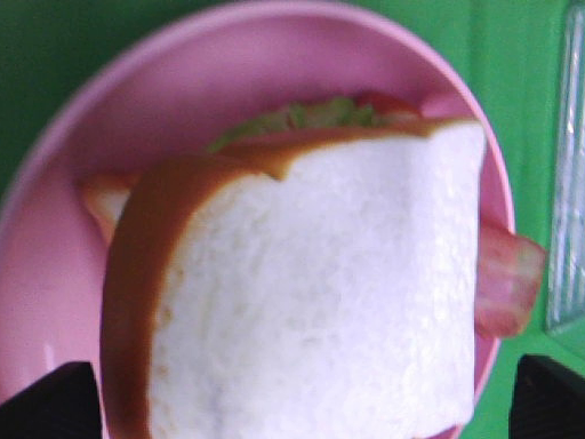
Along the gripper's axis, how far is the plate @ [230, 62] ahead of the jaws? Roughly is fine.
about 8 centimetres
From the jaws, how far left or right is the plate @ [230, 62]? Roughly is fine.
left by 2 centimetres
